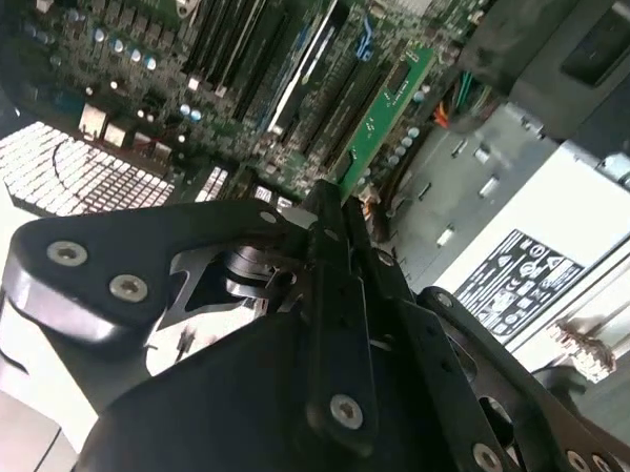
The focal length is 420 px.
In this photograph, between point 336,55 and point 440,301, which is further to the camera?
point 336,55

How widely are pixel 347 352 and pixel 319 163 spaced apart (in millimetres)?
293

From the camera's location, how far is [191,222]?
98mm

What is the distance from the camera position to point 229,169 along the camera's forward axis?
357mm

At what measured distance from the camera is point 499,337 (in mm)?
259

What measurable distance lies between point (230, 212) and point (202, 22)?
248 millimetres

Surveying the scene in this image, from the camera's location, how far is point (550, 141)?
203 millimetres

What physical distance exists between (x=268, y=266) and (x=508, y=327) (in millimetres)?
196

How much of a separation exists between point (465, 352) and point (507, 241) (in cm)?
13.1

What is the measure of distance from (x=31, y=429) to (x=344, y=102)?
1749mm

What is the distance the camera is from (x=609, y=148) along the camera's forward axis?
0.630 feet

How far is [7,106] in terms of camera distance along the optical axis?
0.948 feet

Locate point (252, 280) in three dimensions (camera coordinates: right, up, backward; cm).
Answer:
(-1.7, -1.2, -11.3)

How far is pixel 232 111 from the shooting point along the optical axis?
33.7 centimetres

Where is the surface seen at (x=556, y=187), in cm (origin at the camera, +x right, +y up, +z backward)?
(11.9, 2.4, -20.6)

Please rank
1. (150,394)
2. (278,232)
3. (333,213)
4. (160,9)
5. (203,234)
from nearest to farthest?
(150,394) → (203,234) → (278,232) → (333,213) → (160,9)

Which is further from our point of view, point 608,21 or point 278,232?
point 608,21

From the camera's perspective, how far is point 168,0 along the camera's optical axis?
0.962 feet

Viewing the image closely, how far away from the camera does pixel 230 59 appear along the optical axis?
312mm

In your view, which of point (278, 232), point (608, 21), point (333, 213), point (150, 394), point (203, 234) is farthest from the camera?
point (608, 21)

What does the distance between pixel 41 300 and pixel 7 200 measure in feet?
0.67

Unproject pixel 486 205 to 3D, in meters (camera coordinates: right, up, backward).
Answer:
(0.094, 0.017, -0.229)
